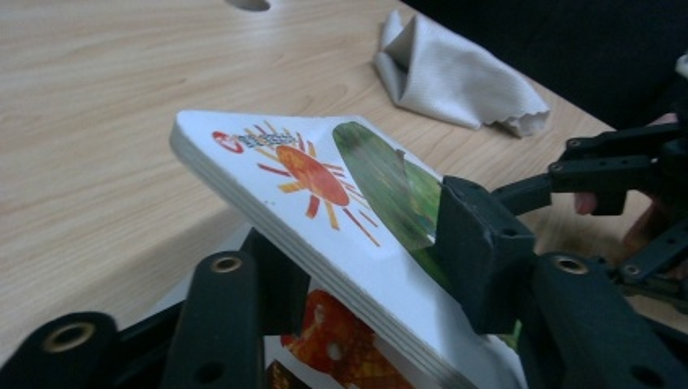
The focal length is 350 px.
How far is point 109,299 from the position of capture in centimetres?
14.6

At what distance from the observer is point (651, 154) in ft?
0.66

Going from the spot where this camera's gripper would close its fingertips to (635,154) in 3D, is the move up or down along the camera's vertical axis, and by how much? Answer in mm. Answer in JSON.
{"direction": "up", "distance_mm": 31}

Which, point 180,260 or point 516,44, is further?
point 516,44

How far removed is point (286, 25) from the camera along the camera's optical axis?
36.6cm

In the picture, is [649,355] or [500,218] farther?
[500,218]

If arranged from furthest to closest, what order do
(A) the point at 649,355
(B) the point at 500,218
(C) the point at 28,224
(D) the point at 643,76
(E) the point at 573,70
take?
1. (E) the point at 573,70
2. (D) the point at 643,76
3. (C) the point at 28,224
4. (B) the point at 500,218
5. (A) the point at 649,355

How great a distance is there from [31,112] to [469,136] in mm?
314

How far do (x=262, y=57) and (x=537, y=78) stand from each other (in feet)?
3.68

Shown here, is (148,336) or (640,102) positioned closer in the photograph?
(148,336)

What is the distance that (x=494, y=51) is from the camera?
119.7 cm

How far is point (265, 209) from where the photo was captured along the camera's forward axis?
0.07m

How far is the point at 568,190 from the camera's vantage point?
215mm

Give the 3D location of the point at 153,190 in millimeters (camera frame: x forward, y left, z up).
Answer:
(187, 102, 3)

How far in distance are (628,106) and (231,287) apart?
1317 millimetres

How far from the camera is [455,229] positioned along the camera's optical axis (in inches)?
3.61

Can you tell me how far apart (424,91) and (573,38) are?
1.02 metres

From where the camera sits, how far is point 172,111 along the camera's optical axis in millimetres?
232

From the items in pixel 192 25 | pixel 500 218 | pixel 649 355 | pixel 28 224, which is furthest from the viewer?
pixel 192 25

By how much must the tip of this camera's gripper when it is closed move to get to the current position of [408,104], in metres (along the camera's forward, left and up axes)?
(0.197, -0.047, 0.088)

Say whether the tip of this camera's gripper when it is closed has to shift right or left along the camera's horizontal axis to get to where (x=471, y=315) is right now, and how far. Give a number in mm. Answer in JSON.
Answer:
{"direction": "right", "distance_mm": 20}

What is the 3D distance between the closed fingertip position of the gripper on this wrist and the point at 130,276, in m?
0.12

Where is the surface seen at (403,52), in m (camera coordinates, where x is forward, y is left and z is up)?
(0.329, -0.055, 0.134)

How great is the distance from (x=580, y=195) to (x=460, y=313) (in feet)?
0.61

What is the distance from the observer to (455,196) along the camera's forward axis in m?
0.09

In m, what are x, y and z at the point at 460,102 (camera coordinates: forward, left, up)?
(0.323, -0.107, 0.085)

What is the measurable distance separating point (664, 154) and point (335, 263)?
208 mm
